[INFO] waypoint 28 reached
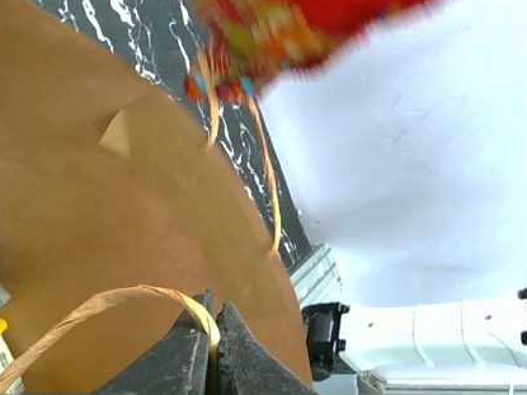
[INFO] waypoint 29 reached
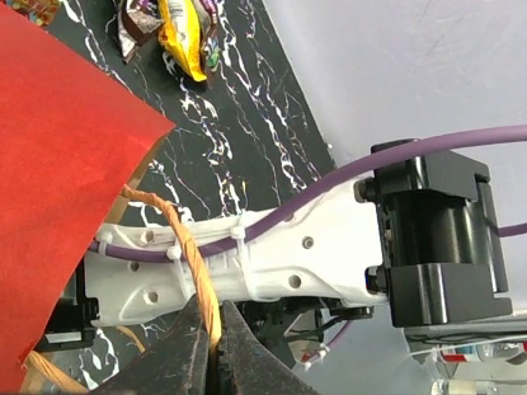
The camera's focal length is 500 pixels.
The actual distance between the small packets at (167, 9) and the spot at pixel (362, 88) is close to 350 millimetres.
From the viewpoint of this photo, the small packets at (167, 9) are 566 millimetres away.
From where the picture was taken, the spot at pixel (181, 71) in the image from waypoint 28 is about 674 millimetres away.
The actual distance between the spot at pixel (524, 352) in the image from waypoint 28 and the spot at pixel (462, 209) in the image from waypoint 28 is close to 337 millimetres.
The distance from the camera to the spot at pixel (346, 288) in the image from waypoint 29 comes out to 245 millimetres.
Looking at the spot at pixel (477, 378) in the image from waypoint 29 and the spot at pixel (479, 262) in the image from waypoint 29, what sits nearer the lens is the spot at pixel (479, 262) in the image from waypoint 29.
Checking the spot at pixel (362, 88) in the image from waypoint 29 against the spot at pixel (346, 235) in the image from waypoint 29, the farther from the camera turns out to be the spot at pixel (362, 88) in the image from waypoint 29.
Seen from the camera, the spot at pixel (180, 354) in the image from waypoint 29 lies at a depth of 93 millimetres.
